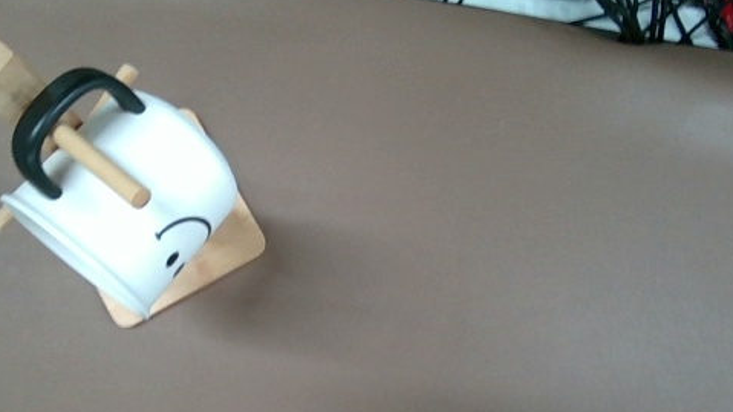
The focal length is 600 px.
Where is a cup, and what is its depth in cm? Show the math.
Location: (130, 250)
Opposite edges: (26, 110), (200, 248)
Size in the image = sqrt((200 - 26)**2 + (248 - 110)**2) = 222 px
True size ~ 10.5 cm
Depth = focal length * true size / size in the image = 600 * 10.5 / 222 = 28.4 cm
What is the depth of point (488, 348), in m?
0.56
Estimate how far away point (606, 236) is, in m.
0.57
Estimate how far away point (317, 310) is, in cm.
56.4
